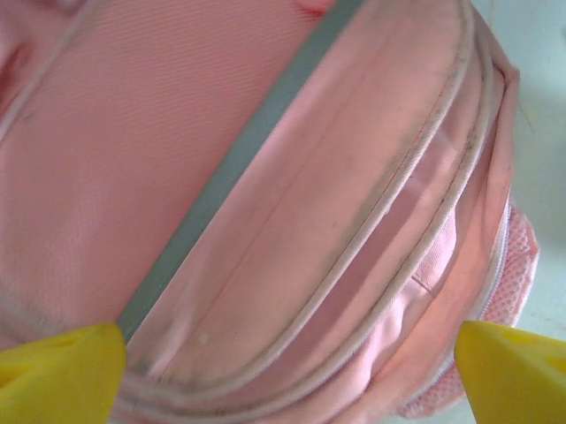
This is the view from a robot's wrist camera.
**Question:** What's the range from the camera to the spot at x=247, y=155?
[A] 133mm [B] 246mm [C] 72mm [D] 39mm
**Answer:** A

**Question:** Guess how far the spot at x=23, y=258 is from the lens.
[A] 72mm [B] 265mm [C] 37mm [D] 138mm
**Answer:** D

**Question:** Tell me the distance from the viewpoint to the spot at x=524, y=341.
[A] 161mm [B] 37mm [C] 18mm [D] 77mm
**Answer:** D

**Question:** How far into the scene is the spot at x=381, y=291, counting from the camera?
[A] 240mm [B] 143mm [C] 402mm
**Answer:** B

